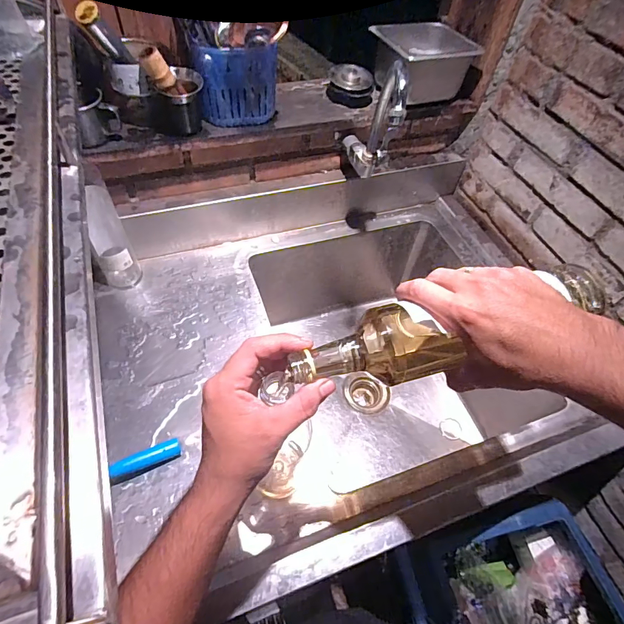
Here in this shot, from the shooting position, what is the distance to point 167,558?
265 millimetres

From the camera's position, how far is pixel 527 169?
0.771m

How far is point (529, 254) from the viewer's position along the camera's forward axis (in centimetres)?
81.1

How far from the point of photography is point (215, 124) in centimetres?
66.9

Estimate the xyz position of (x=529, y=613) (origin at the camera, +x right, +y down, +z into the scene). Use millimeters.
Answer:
(345, 480, 621)

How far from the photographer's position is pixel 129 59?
58.5 cm

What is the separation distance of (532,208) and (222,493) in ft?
2.580

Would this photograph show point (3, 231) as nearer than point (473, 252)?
Yes

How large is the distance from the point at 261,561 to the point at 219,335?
36.3 centimetres

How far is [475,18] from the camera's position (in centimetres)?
75.6

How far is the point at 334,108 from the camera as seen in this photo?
766mm

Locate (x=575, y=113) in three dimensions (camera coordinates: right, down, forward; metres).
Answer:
(0.443, -0.335, 0.657)

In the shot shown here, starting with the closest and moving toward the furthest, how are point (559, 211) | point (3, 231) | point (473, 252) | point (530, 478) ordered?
point (3, 231)
point (530, 478)
point (559, 211)
point (473, 252)

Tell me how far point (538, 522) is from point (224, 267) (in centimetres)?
71.9

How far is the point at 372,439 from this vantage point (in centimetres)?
92.7

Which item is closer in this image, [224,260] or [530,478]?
[530,478]

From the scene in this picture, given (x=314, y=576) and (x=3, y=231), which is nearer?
(x=3, y=231)

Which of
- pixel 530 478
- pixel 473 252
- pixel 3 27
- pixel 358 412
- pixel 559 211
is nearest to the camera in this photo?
pixel 3 27

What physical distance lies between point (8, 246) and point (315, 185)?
24.93 inches

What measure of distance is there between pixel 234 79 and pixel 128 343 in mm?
474

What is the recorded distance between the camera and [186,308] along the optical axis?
74.3 cm

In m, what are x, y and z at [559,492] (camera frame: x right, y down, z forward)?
(0.561, 0.409, 0.884)

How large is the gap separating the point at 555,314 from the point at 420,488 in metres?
0.393
